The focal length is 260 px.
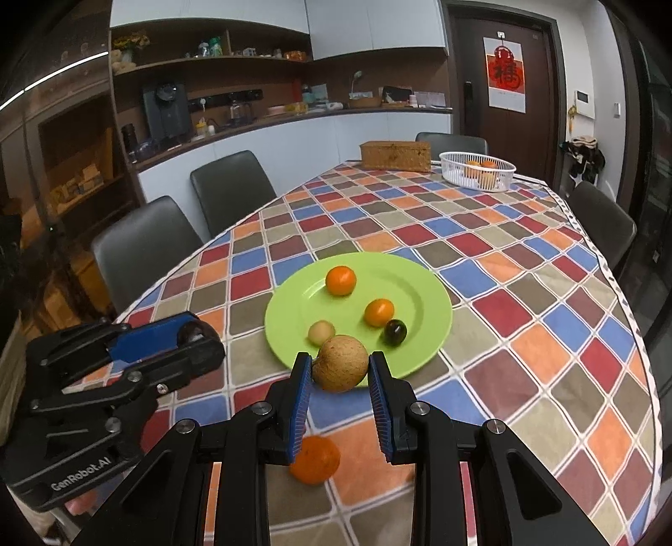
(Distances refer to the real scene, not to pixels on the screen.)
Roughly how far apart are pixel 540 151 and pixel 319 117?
1.839 metres

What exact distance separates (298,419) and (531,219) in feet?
2.153

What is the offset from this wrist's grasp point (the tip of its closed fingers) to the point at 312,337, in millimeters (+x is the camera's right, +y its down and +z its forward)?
(-30, 12, 136)

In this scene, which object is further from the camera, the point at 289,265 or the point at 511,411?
the point at 289,265

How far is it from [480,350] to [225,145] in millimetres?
1257

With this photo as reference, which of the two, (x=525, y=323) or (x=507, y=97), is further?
(x=507, y=97)

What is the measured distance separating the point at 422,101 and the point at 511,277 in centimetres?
189.6

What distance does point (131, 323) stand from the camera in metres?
0.351

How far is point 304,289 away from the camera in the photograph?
0.343 m

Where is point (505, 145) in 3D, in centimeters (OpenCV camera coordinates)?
(139.7, -121.4, 161.1)

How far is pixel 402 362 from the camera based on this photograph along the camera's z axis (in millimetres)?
232

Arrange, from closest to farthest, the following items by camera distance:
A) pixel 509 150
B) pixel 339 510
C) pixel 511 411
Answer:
pixel 339 510 → pixel 511 411 → pixel 509 150

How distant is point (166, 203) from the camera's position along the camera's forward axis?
731mm

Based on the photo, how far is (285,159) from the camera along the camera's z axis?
137.1 centimetres

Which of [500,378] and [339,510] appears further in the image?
[500,378]

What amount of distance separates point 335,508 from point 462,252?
1.299ft

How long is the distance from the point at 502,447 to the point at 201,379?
0.970 feet

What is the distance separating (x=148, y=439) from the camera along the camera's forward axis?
190 millimetres

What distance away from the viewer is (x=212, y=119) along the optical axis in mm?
1220

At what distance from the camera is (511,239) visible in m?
0.415

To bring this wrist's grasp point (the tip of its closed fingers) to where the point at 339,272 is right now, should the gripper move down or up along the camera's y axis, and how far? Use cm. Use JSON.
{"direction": "up", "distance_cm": 5.8}

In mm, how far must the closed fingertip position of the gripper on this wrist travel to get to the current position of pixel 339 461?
101

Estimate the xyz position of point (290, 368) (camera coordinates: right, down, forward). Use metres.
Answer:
(-0.053, 0.083, 0.262)

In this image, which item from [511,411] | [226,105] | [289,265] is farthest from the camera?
[226,105]

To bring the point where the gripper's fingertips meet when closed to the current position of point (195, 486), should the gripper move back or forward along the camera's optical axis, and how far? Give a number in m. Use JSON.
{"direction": "back", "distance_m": 0.083}

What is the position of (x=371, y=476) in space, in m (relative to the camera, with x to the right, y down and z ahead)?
(0.025, 0.149, 0.167)

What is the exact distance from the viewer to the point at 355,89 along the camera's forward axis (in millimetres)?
1704
